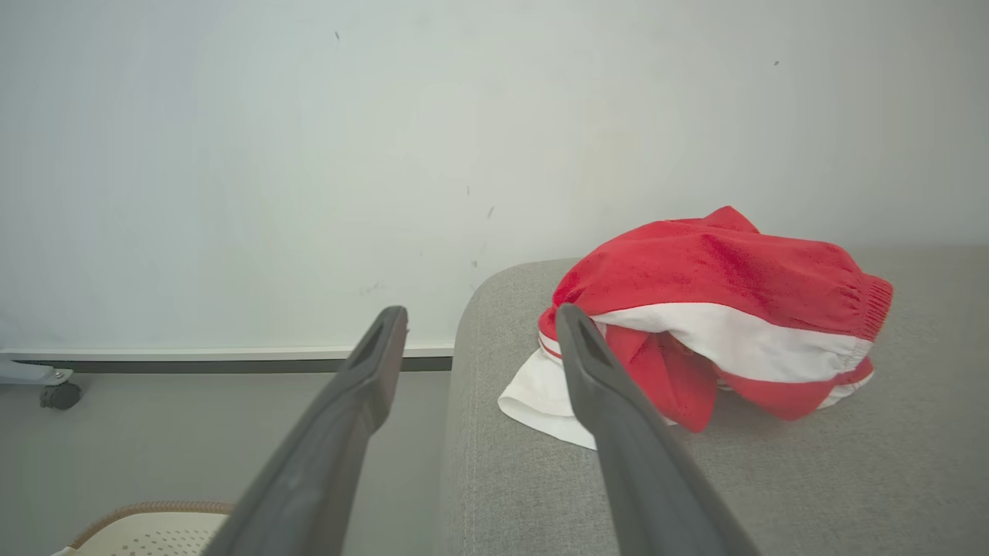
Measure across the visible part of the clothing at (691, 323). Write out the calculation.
Actual span ~ 14.8 cm
Edge pixels: (676, 220), (706, 426)
Span in pixels = sqrt((706 - 676)**2 + (426 - 220)**2) = 208 px
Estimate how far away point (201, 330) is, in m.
0.732
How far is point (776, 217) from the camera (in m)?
0.564
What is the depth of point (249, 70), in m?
0.476
